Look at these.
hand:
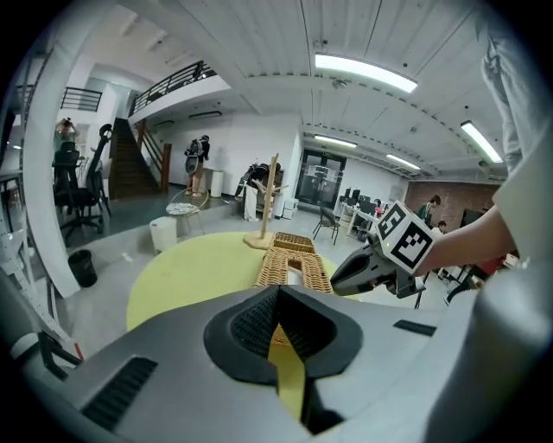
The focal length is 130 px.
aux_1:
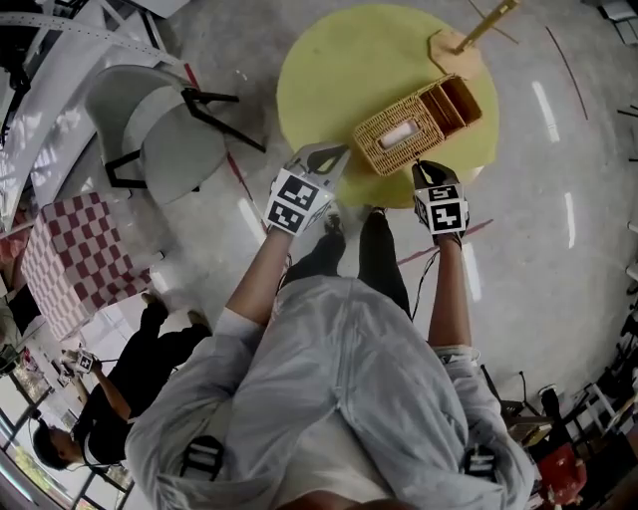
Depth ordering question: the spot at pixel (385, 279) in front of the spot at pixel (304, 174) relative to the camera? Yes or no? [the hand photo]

yes

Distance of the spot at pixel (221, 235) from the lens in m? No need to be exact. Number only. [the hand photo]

0.5

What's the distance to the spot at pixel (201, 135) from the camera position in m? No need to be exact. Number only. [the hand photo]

3.1

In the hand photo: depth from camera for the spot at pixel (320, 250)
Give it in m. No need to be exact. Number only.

2.1

